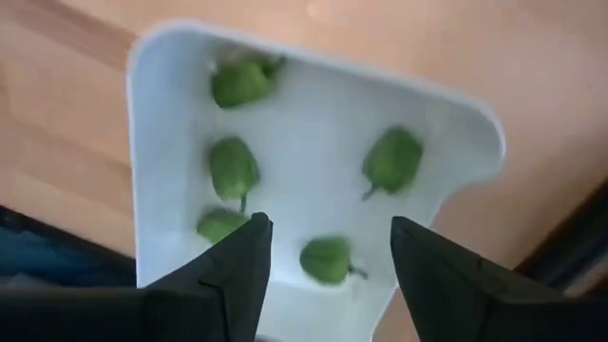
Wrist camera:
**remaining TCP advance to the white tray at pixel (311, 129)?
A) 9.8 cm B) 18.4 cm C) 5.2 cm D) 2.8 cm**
A

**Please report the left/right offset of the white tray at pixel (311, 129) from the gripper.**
Left 0.7 cm

